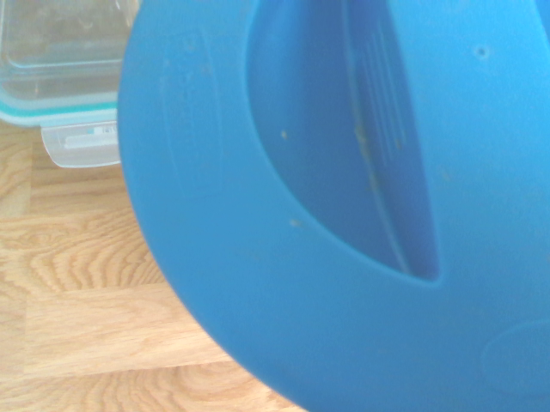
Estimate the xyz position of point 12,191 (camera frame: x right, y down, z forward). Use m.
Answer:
(-0.170, -0.006, 0.338)

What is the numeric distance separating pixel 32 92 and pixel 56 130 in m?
0.024

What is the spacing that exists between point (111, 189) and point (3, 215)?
0.068 meters

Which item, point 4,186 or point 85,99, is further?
point 4,186

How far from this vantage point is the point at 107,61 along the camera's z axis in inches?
11.71

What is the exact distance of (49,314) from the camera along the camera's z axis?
31.9cm

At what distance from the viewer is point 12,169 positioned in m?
0.343

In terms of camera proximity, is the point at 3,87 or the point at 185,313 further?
the point at 185,313

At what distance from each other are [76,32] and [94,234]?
122 millimetres

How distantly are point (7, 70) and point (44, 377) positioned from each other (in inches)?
6.95

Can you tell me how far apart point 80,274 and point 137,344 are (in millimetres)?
57

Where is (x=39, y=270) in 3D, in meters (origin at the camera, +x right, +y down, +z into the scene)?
(-0.147, 0.043, 0.325)

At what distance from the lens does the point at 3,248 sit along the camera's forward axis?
0.328 metres

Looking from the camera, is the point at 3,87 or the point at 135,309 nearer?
the point at 3,87

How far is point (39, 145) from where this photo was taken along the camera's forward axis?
0.348 m

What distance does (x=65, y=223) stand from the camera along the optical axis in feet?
1.095

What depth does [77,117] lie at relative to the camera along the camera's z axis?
284 millimetres

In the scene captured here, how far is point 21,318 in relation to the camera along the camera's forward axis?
12.50 inches

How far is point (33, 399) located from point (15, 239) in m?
0.098

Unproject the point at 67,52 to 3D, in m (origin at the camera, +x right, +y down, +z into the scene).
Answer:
(-0.118, -0.084, 0.298)

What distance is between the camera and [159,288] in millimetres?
325
